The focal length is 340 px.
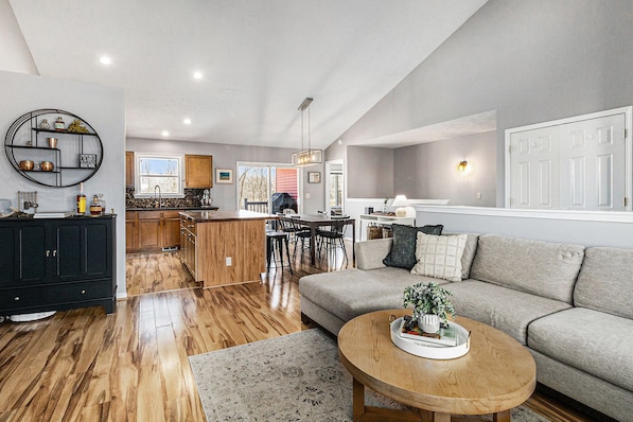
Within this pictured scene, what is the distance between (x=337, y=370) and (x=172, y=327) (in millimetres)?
1659

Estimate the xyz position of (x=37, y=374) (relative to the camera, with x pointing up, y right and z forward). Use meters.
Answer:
(-1.10, -1.87, 2.22)

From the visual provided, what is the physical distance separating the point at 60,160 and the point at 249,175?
17.0 ft

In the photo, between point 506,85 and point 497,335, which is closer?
point 497,335

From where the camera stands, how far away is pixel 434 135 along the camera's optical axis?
6.77 meters

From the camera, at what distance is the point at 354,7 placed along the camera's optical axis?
13.9 ft

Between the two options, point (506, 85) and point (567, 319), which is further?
point (506, 85)

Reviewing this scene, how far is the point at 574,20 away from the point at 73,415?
5835 mm

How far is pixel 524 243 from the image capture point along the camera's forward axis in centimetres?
276

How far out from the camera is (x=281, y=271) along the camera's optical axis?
5.16 metres

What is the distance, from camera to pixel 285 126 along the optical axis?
7.41m

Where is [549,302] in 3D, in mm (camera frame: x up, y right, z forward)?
(-630, 1601, 2335)

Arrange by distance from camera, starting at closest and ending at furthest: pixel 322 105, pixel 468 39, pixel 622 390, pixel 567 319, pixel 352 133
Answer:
1. pixel 622 390
2. pixel 567 319
3. pixel 468 39
4. pixel 322 105
5. pixel 352 133

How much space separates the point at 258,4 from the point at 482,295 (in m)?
3.87

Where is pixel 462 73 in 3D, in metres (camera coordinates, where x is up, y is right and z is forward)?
(2.11, 2.24, 5.18)

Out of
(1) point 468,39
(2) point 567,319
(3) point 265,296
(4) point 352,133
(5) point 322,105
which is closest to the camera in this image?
(2) point 567,319

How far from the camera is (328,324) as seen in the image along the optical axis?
2730mm

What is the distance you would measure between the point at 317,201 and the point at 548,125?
589 cm

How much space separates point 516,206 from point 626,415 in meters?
3.44

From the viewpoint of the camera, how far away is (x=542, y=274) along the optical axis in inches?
98.7

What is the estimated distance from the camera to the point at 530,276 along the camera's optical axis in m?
2.57

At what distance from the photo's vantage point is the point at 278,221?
6.31 meters

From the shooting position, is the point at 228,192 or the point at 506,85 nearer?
the point at 506,85
